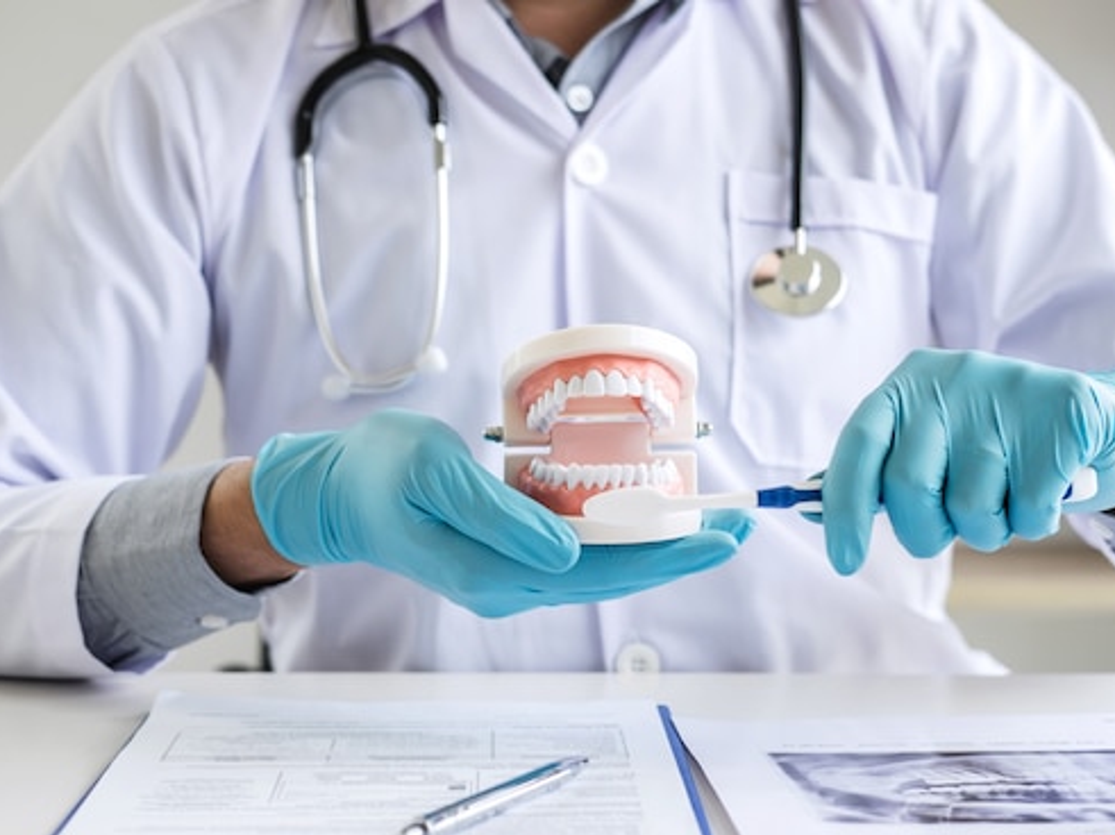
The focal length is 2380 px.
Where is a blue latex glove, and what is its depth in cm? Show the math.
Location: (450, 520)
Opposite edges: (255, 475), (723, 561)
Span in the image = √((723 − 255)² + (561 − 475)²) = 476 px
Physical span ≈ 18.9 cm
Distance from the camera = focal length × physical span / span in the image = 2380 × 18.9 / 476 = 94.5 cm
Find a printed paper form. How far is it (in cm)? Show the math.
Location: (373, 790)
Opposite edges: (87, 797), (680, 790)
Span in the image = √((680 − 87)² + (797 − 790)²) = 593 px
Physical span ≈ 20.6 cm
Distance from the camera = focal length × physical span / span in the image = 2380 × 20.6 / 593 = 82.7 cm
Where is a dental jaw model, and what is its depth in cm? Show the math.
Location: (602, 425)
Opposite edges: (557, 332), (657, 541)
Span in the image = √((657 − 557)² + (541 − 332)²) = 232 px
Physical span ≈ 8.8 cm
Distance from the camera = focal length × physical span / span in the image = 2380 × 8.8 / 232 = 90.3 cm
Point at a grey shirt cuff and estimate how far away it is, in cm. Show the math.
Location: (153, 572)
Opposite edges: (137, 670), (169, 473)
Span in the image = √((169 − 137)² + (670 − 473)²) = 200 px
Physical span ≈ 8.7 cm
Distance from the camera = focal length × physical span / span in the image = 2380 × 8.7 / 200 = 103.5 cm
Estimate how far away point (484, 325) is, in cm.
116.7
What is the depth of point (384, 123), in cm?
118.7
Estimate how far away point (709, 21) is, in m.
1.227
